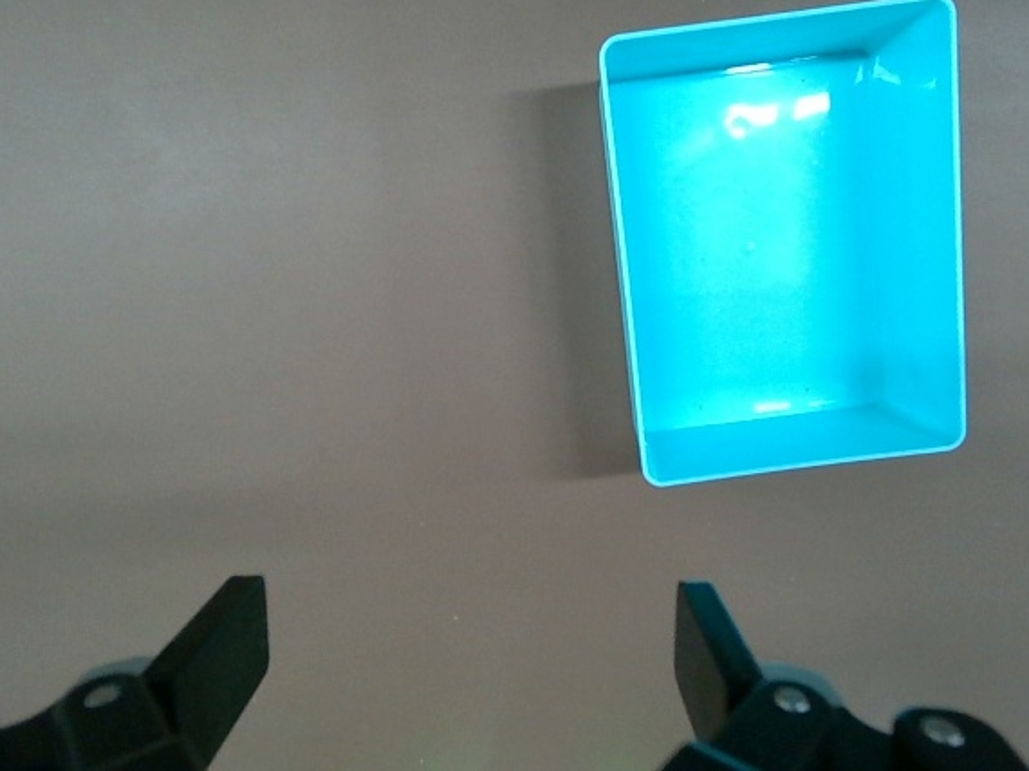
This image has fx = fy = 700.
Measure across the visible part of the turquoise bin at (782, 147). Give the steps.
True size ≈ 32.1 cm
Opposite edges: (773, 14), (821, 465)
Size in pixels = √((821 - 773)² + (465 - 14)²) = 454 px
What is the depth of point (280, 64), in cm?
56.5
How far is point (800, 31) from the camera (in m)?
0.49
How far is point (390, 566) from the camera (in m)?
0.64
